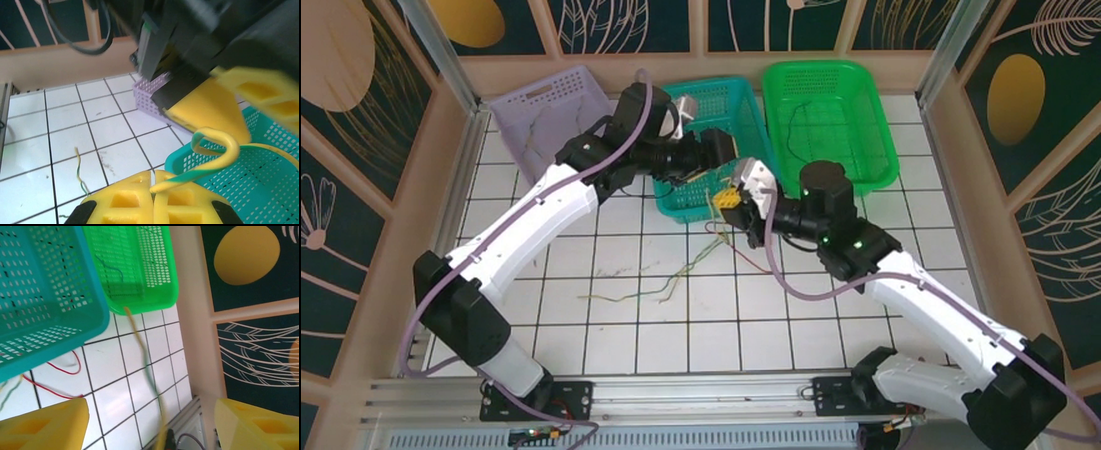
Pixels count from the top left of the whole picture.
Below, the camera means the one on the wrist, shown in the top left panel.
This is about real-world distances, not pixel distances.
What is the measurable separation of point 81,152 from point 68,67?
0.38 m

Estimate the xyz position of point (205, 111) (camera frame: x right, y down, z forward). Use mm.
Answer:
(41, -2, 136)

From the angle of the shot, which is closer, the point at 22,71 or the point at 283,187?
the point at 283,187

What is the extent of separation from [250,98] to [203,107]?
7.6 centimetres

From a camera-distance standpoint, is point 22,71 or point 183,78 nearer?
point 183,78

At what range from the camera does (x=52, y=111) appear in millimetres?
533

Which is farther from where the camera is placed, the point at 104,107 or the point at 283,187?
the point at 104,107

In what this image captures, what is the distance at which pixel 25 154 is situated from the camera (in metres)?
0.42

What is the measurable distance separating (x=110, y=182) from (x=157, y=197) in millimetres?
345

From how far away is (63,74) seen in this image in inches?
26.95

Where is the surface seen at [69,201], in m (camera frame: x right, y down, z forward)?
(-0.153, 0.167, 0.349)

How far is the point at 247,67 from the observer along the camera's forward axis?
0.162ft

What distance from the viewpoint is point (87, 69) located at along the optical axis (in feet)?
2.33

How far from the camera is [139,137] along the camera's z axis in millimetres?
477

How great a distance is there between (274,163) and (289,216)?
11.9cm

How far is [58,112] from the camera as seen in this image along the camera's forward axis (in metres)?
0.53

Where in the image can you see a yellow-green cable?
[233,148]

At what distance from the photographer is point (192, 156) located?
33.7 centimetres
